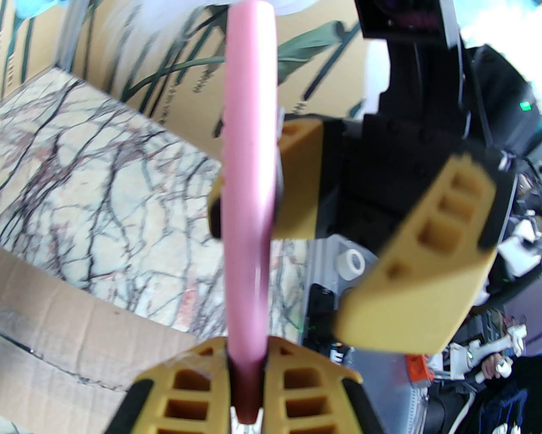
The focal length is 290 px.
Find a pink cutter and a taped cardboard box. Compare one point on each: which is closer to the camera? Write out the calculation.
Pink cutter: at (249, 134), depth ≈ 6.2 cm
Taped cardboard box: at (72, 351), depth ≈ 14.8 cm
Comparison: 6.2 < 14.8
Closer to the camera: pink cutter
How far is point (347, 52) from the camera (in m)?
0.418
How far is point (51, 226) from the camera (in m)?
0.329
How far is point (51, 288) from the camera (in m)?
0.164
